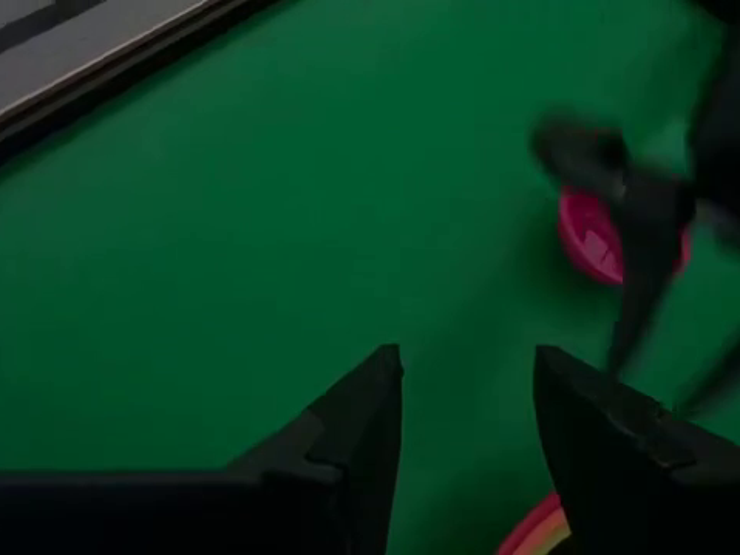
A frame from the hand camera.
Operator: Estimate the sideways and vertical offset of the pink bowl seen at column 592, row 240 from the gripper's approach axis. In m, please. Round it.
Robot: It's 0.12 m right and 0.05 m down in the gripper's frame.
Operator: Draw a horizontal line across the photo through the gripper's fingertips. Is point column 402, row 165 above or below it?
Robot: In the photo, point column 402, row 165 is above the gripper's fingertips.
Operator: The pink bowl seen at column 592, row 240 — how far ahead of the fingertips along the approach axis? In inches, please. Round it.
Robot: About 11 in, forward only.
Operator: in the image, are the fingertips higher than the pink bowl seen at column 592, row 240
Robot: No.
